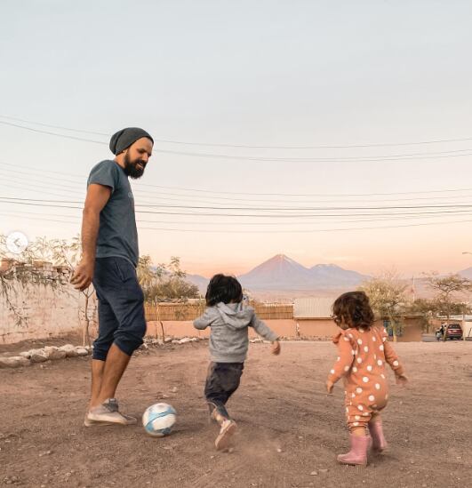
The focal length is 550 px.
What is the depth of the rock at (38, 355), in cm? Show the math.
Opposite edges: (29, 355), (48, 355)
Physical size ≈ 34.7 cm
Size in the image = 48 - 29 = 19 px
Depth = focal length · physical size / size in the image = 550 · 34.7 / 19 = 1004.5 cm
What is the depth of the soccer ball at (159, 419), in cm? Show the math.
Opposite edges: (141, 420), (176, 420)
Physical size ≈ 26.9 cm
Size in the image = 176 - 141 = 35 px
Depth = focal length · physical size / size in the image = 550 · 26.9 / 35 = 422.7 cm
